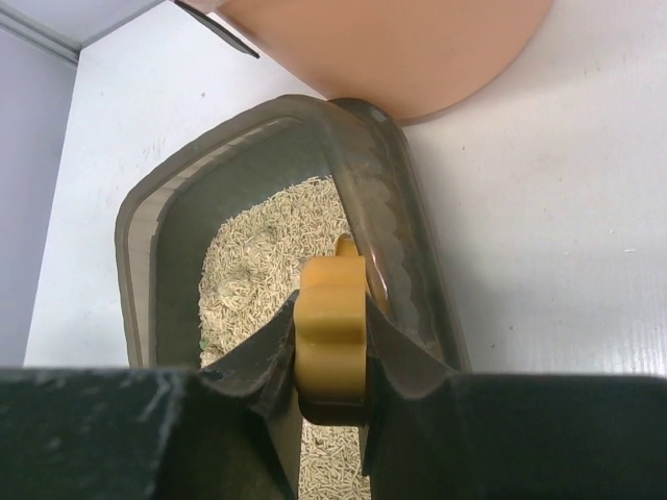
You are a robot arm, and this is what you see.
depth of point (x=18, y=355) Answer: 664 millimeters
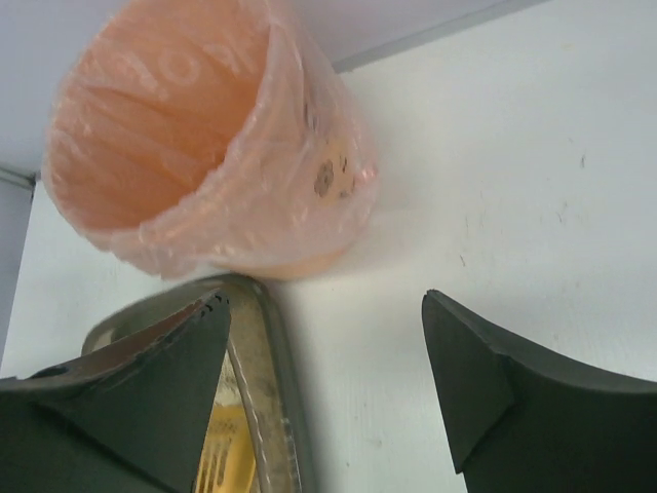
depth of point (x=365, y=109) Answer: 516 millimeters
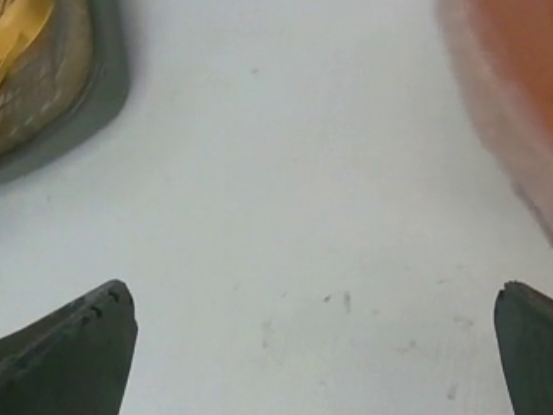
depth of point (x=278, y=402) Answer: 484 millimeters
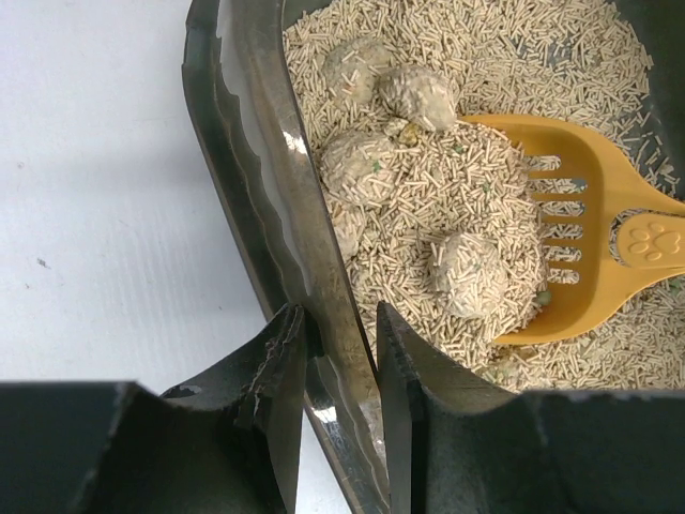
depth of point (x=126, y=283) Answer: 211 millimeters
